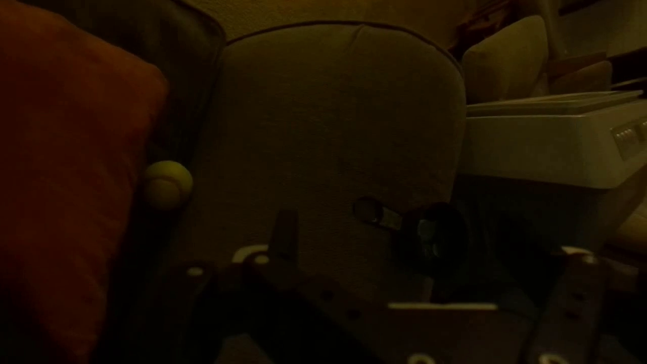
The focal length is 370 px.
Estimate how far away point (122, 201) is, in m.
0.37
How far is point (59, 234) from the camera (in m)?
0.32
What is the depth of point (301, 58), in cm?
46.3
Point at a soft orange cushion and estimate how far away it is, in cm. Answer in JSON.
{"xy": [84, 92], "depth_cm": 34.0}
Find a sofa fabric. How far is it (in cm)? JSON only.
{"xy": [504, 62], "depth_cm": 108.0}
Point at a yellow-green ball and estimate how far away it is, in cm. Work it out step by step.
Position in the image: (167, 180)
Edge pixels: (167, 161), (167, 210)
Apparent span = 210 − 161 = 49 px
Actual span ≈ 6.1 cm
Distance = focal length × actual span ÷ apparent span = 370 × 6.1 ÷ 49 = 46.1 cm
